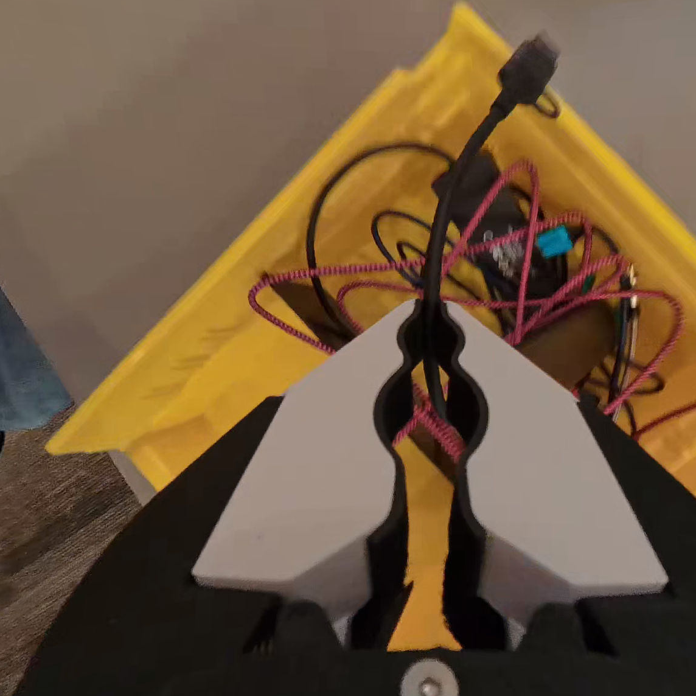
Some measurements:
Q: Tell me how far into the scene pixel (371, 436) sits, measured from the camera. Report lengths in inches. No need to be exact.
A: 3in
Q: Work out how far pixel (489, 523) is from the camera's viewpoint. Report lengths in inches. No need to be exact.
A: 3in
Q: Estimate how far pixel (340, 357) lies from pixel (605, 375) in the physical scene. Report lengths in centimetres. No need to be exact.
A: 20cm
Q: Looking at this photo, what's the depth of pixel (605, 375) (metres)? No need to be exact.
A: 0.24m
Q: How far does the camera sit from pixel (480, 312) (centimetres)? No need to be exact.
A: 27cm
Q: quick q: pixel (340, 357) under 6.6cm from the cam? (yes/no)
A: No
